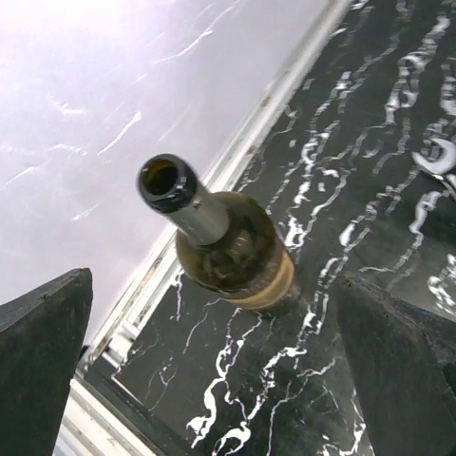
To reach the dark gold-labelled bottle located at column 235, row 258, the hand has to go right.
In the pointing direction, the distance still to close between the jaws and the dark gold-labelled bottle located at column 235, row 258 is 7.9 centimeters.
